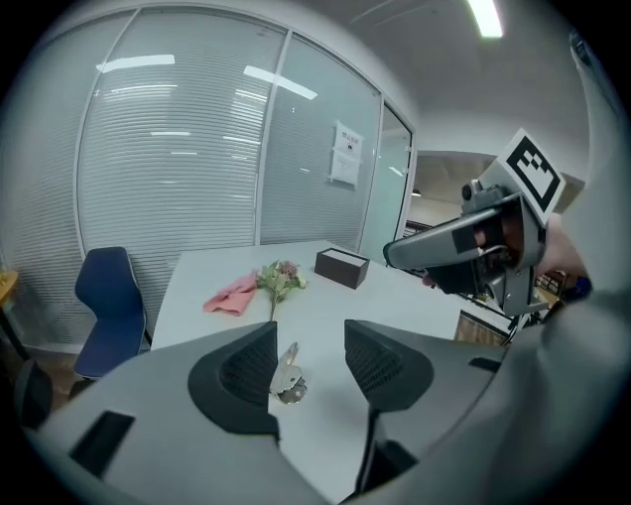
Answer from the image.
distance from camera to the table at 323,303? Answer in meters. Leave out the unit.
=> 0.464
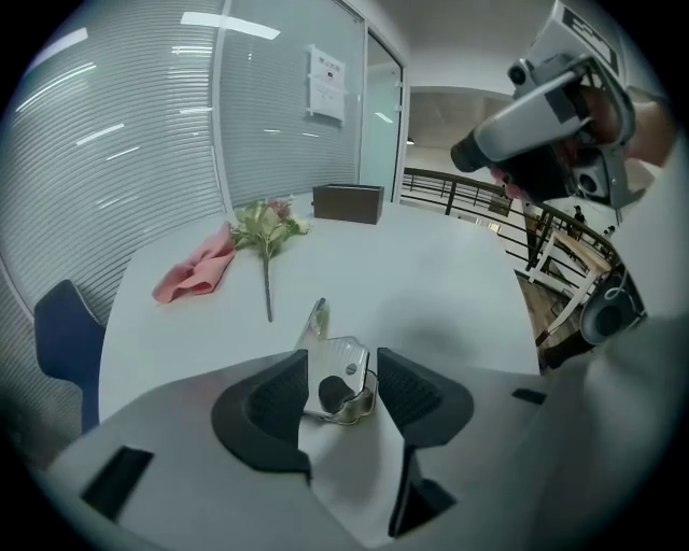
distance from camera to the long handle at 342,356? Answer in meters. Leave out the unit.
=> 0.100
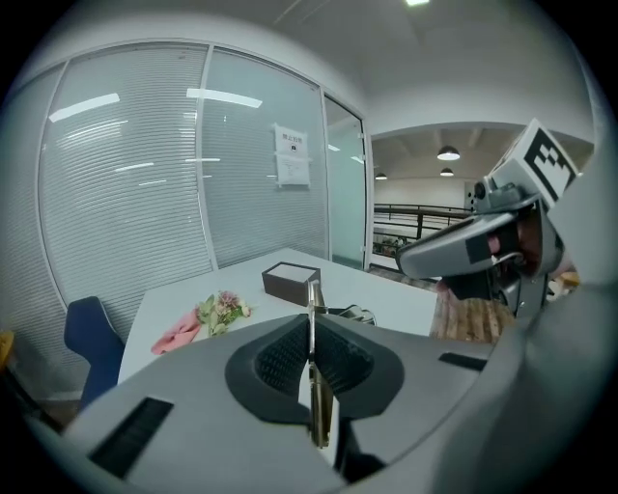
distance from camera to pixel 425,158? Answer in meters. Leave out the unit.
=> 2.507
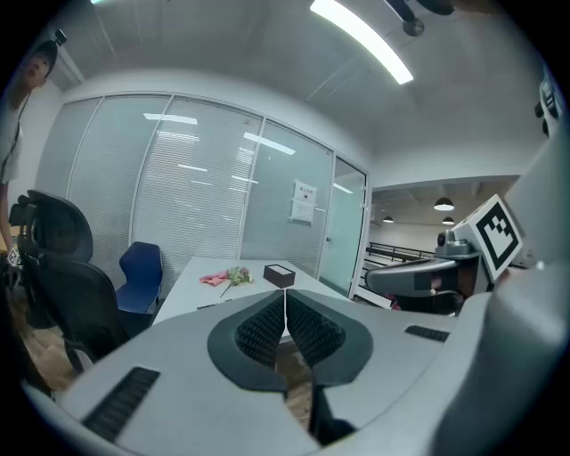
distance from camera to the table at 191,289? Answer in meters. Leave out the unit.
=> 0.597
